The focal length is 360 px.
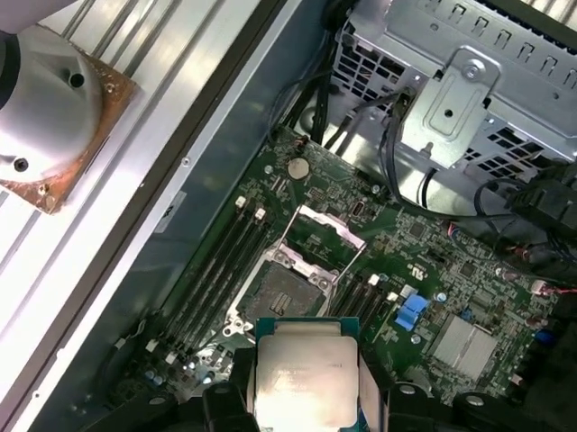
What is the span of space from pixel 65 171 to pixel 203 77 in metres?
0.164

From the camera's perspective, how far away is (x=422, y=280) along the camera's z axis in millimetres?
325

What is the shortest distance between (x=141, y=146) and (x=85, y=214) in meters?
0.088

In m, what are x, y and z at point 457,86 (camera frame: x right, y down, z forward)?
(0.122, -0.095, 0.254)

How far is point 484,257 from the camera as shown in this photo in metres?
0.326

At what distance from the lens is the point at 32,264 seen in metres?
0.350

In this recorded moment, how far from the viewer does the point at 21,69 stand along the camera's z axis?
0.883ft

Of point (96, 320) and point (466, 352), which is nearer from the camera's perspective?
point (96, 320)

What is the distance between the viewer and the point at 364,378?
0.137m

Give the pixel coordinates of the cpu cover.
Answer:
(333, 226)

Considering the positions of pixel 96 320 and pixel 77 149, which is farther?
pixel 77 149

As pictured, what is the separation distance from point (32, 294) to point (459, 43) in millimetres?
436

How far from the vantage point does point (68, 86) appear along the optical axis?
12.45 inches

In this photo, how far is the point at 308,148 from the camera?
0.337 metres

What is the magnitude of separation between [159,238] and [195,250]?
0.103m

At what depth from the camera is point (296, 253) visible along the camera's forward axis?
0.315 meters

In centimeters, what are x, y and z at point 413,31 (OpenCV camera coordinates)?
(9.2, -13.7, 25.9)

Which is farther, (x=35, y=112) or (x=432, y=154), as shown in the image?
(x=35, y=112)
